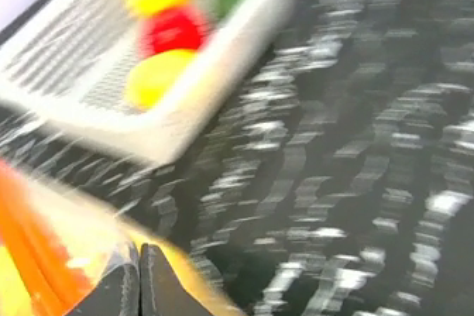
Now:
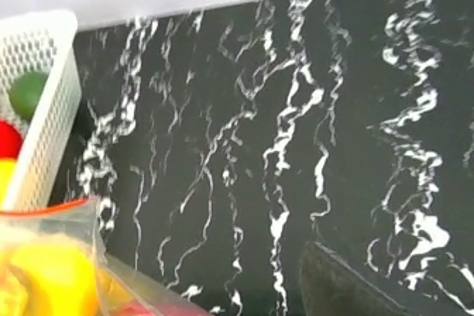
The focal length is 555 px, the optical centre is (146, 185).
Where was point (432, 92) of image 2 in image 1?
out of view
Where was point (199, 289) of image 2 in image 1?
[336, 234]
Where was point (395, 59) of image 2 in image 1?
out of view
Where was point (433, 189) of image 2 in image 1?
out of view
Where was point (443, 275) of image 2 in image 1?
out of view
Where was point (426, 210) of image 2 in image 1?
out of view
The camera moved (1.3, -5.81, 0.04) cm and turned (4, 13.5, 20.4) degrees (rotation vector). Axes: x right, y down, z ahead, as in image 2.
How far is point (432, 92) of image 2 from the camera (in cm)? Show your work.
Match in image 1: out of view, so can't triangulate
Depth ≈ 53.8 cm
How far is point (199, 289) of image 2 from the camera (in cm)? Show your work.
Match in image 1: (336, 234)
Lens distortion: small
With the camera's turn undone = (336, 234) rotated by (-4, -13.5, -20.4) degrees = (213, 225)
Shift in y = 225 - 289 = -64 px
Pixels from centre = 225 - 185 = 40 px
Depth = (focal length · move down - pixels from centre · move ahead) / shift = (555 · (-5.81) - 40 · 0.04) / (-64) = (-3224.55 - 1.6) / (-64) = -3226.15 / (-64) = 50.4 cm
